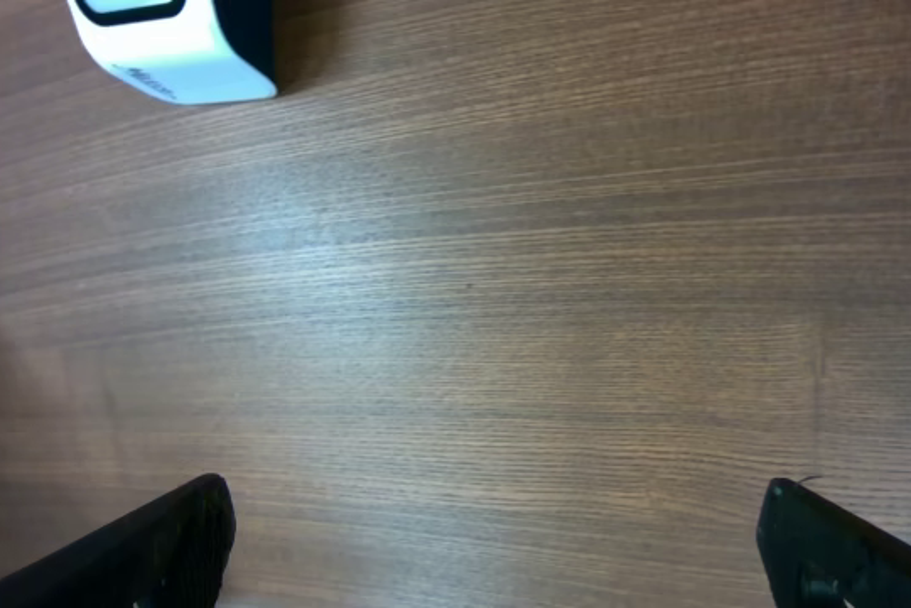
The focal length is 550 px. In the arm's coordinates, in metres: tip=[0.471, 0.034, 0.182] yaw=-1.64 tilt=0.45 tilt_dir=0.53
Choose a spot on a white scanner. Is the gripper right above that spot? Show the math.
White scanner: at (184, 48)
Where the gripper would land: (596, 348)
Gap right in the image ≈ -0.202 m
Gap up in the image ≈ 0.151 m
Image right, in the arm's axes = (cos(yaw), sin(yaw)) = (cos(-1.64), sin(-1.64)) = (-0.069, -0.998)
Image up, in the arm's axes = (-sin(yaw), cos(yaw)) = (0.998, -0.069)
Move = gap right × image right + gap up × image up = -0.202 × (-0.069, -0.998) + 0.151 × (0.998, -0.069) = (0.165, 0.191) m
Target = tip + move = (0.471, 0.034) + (0.165, 0.191) = (0.636, 0.225) m
Length of the move = √(0.165² + 0.191²) = 0.252 m
Lined up (within 0.02 m)? 0.252 ≥ 0.02, so no
